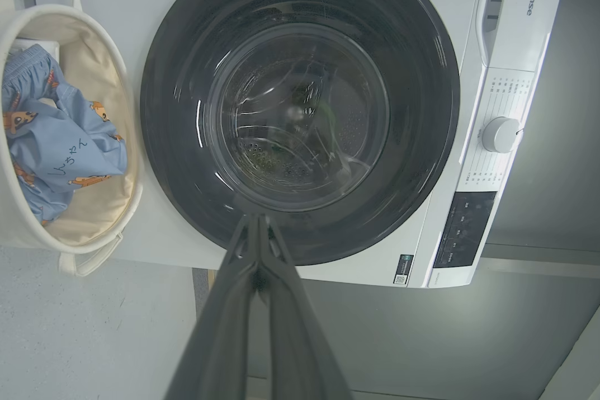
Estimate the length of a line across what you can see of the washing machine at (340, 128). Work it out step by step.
Real span: about 59.0 cm
Endpoints: (139, 109), (517, 146)
Apparent span = sqrt((517 - 139)^2 + (146 - 109)^2) = 380 px
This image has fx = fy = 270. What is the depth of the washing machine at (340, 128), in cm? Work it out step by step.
Depth = focal length * real span / apparent span = 270 * 59.0 / 380 = 41.9 cm
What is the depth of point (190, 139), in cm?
47.0
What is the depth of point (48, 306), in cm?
54.5
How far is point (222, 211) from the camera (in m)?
0.500
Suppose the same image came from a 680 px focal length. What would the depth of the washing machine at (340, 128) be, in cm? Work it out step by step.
Depth = focal length * real span / apparent span = 680 * 59.0 / 380 = 105.6 cm
